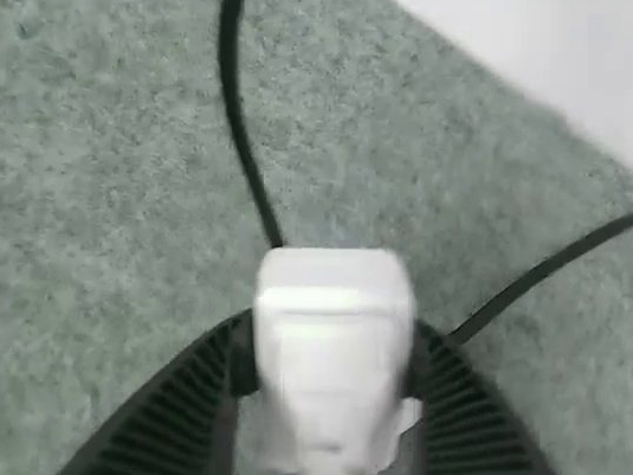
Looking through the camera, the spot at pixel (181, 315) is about 15.6 cm away.
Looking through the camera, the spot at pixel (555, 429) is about 17.7 cm away.
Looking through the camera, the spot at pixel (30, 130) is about 16.1 cm away.
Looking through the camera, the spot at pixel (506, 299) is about 18.4 cm away.
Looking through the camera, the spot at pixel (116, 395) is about 14.7 cm away.
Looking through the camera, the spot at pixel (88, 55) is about 17.1 cm away.
